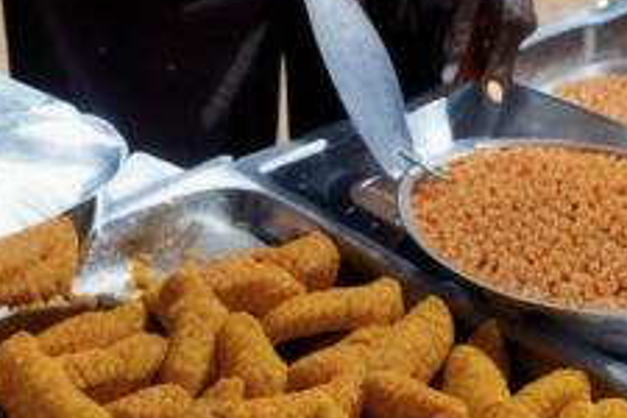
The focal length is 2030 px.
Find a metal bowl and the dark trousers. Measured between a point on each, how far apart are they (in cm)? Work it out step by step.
Metal bowl: at (620, 321), depth ≈ 128.2 cm
Dark trousers: at (213, 23), depth ≈ 157.8 cm
Offset in the image plane ≈ 38.2 cm
Depth offset = 157.8 - 128.2 = 29.6 cm
Total distance = √(offset in the image plane² + depth offset²) = √(38.2² + 29.6²) = 48.3 cm
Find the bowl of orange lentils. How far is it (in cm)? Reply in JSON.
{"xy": [589, 235], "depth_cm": 135.4}
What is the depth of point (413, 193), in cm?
139.9
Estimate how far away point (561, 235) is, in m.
1.350
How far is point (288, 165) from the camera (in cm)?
145.0
